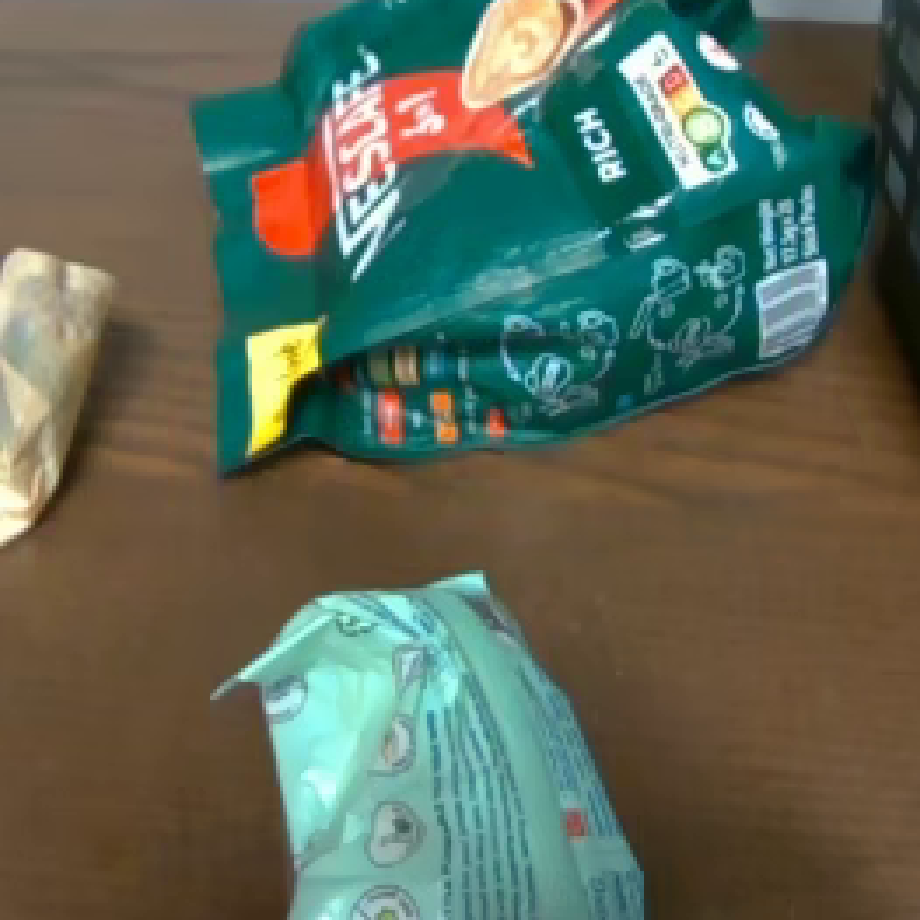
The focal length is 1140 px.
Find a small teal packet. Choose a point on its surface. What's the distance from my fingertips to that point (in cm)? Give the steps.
Where the fingertips would meet: pixel (500, 700), depth ≈ 9.5 cm
Small teal packet: pixel (453, 827), depth ≈ 20.1 cm
Ahead = object depth - fingertip depth = 20.1 - 9.5 = 10.6 cm
Right of the fingertips ≈ -0.9 cm
Down from the fingertips ≈ 6.0 cm
Straight-line distance = √(ahead² + right² + down²) = √(10.6² + (-0.9)² + 6.0²) = 12.2 cm
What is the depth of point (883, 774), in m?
0.261
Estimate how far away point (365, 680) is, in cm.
23.1
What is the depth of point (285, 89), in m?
0.455
